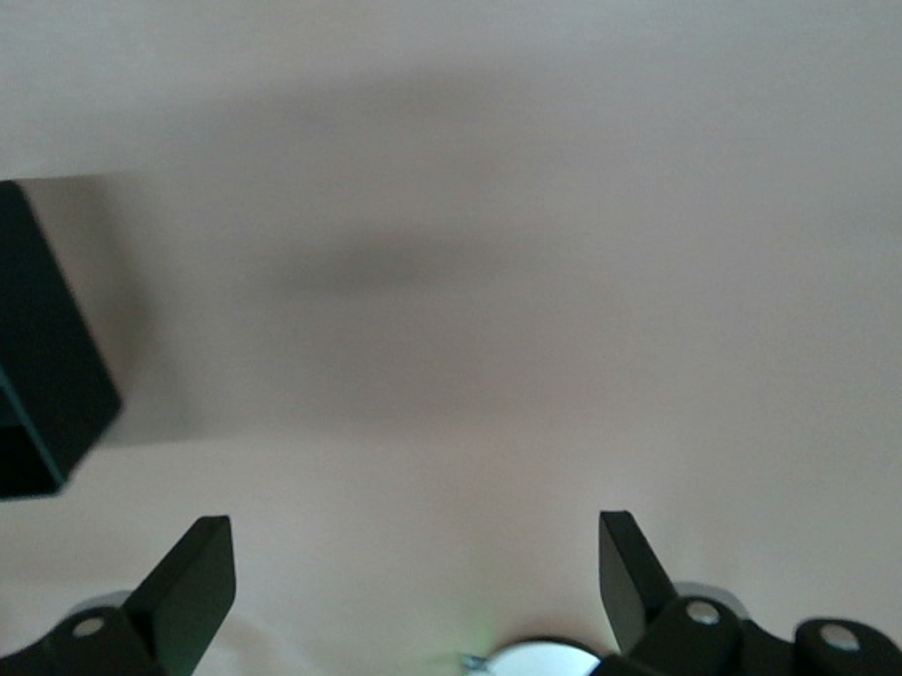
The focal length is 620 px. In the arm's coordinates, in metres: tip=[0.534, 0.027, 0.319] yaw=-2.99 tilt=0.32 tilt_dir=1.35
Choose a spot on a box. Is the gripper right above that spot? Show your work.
Box: at (15, 344)
Going straight down, the gripper lands at: (491, 203)
Error right in the picture ≈ -0.340 m
Error up in the picture ≈ -0.089 m
Picture right, in the arm's axes = (cos(yaw), sin(yaw)) = (cos(-2.99), sin(-2.99)) = (-0.989, -0.151)
Picture up, in the arm's axes = (-sin(yaw), cos(yaw)) = (0.151, -0.989)
Move = error right × picture right + error up × picture up = -0.340 × (-0.989, -0.151) + (-0.089) × (0.151, -0.989) = (0.323, 0.139) m
New position = tip + move = (0.534, 0.027) + (0.323, 0.139) = (0.857, 0.166) m
Distance to move = √(0.323² + 0.139²) = 0.352 m
Lined up (within 0.02 m)? 0.352 ≥ 0.02, so no
